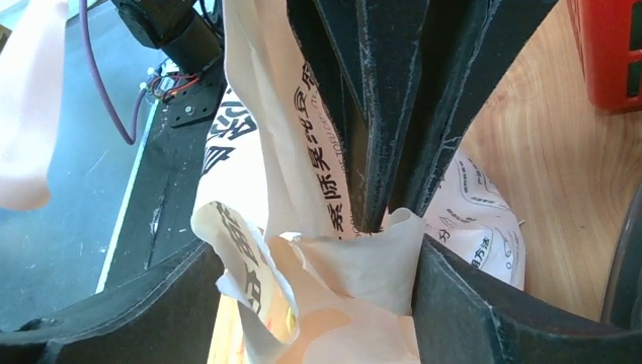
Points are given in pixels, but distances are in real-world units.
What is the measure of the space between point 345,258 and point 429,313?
2.7cm

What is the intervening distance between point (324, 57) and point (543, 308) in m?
0.092

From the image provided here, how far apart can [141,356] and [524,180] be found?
294 mm

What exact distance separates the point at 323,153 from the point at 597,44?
0.206 metres

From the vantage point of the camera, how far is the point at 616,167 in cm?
29.0

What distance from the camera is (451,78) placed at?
0.346ft

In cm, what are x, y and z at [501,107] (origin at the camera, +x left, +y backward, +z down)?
(-14.4, -34.9, -5.9)

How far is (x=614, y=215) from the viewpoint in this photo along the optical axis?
277 millimetres

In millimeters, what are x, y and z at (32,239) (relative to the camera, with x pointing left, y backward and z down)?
(368, -541, 74)

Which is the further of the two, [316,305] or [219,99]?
[219,99]

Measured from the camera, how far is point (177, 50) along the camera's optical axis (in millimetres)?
508

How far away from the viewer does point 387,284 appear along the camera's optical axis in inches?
4.96

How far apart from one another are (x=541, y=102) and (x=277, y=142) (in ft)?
0.951

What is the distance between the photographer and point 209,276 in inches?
5.20

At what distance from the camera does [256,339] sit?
12.9 centimetres

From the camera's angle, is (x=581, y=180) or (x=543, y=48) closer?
(x=581, y=180)

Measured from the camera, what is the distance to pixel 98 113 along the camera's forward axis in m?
0.624

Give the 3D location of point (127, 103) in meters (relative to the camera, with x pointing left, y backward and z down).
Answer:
(0.271, -0.602, -0.109)

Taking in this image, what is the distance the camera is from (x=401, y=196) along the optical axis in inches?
5.11

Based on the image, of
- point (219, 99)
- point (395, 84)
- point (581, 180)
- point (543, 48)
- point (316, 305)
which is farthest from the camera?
point (219, 99)

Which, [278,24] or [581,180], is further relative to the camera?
[581,180]

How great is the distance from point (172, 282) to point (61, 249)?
0.488 m

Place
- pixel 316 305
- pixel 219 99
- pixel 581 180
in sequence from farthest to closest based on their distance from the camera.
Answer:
pixel 219 99 > pixel 581 180 > pixel 316 305
